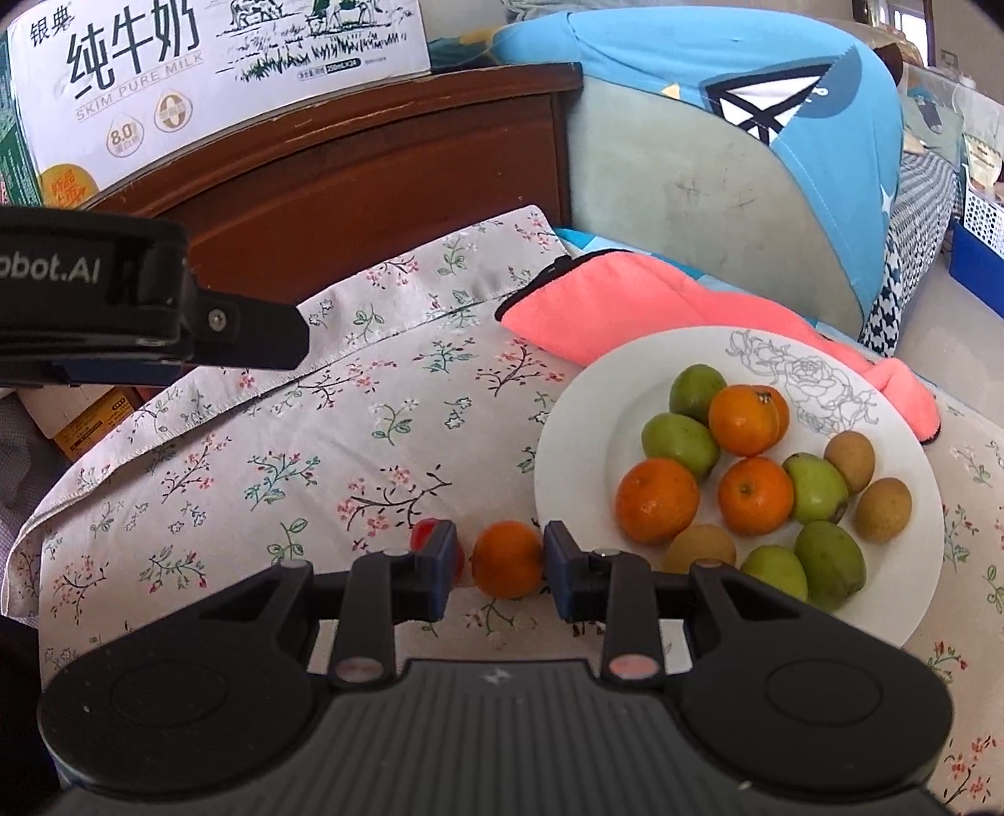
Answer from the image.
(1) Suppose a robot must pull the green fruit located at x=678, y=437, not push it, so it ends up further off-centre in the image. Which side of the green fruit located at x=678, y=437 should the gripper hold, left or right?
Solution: right
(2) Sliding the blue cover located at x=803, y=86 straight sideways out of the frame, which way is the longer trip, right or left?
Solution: left
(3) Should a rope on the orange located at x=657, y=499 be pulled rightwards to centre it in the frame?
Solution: no
